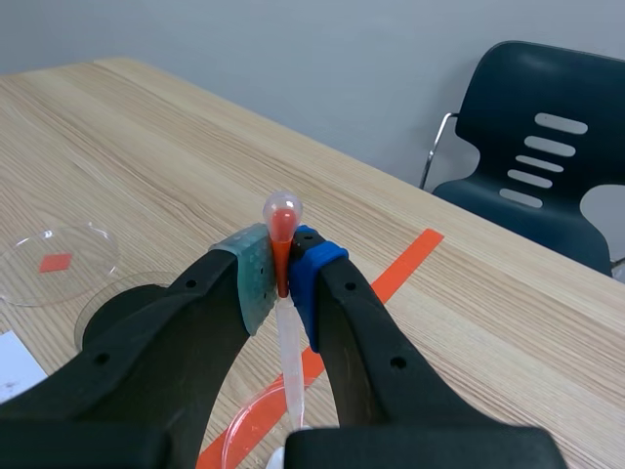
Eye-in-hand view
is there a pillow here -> No
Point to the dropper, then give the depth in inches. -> 288,333, 5.1 inches
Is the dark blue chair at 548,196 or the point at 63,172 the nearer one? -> The point at 63,172
